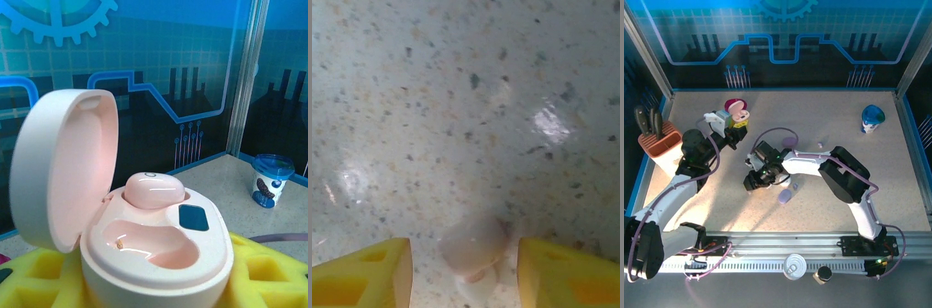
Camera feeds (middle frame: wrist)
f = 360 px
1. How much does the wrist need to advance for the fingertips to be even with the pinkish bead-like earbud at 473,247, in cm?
0.7 centimeters
